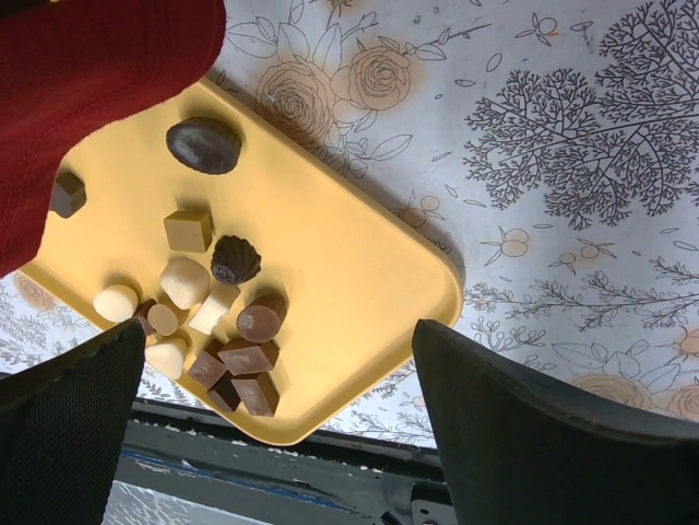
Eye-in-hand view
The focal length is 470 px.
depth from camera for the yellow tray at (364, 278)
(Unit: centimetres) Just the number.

25.6

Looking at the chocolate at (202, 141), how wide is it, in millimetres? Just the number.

25

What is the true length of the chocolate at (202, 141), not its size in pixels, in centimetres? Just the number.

3.6

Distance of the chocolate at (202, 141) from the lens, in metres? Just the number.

0.222

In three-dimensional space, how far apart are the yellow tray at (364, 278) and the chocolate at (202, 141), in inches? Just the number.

4.3

